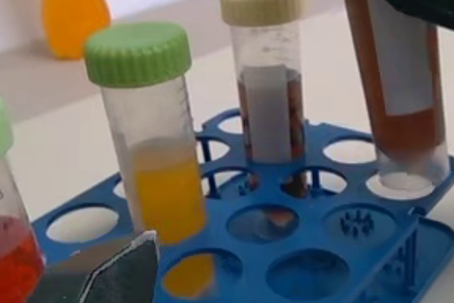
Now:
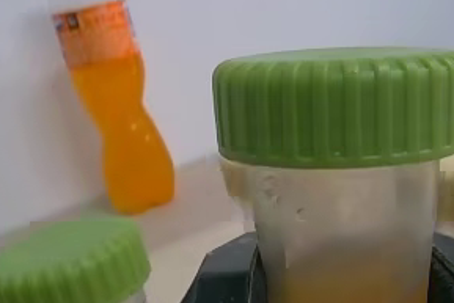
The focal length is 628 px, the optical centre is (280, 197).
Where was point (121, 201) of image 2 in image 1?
[61, 46]
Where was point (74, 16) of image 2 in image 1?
out of view
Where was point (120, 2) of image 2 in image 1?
out of view
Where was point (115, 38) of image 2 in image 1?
out of view
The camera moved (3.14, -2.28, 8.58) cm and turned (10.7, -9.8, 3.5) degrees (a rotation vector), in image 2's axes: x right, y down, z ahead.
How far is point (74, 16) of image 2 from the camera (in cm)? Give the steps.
Same point in image 1: out of view, so can't triangulate
Depth by eye ≈ 48.8 cm
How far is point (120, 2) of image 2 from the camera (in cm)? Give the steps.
Same point in image 1: out of view, so can't triangulate
Depth by eye ≈ 50.7 cm
